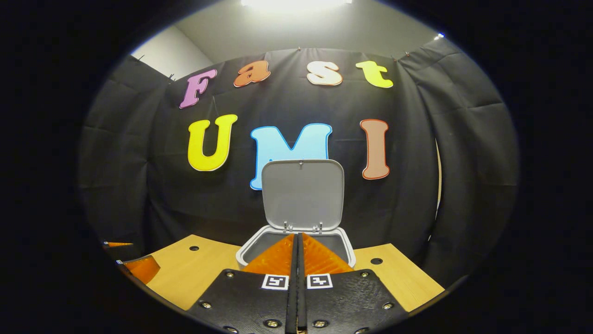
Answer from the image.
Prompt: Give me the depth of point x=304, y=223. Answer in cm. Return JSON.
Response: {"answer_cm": 34.6}

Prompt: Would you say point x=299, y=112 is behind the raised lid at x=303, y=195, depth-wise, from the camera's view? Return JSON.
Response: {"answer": true}

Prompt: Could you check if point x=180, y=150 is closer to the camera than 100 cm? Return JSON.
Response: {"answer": true}

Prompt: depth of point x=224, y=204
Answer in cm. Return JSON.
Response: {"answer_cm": 61.3}

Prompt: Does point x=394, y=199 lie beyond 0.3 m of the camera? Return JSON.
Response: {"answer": true}

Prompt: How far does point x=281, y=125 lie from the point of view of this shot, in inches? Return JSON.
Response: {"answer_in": 23.1}

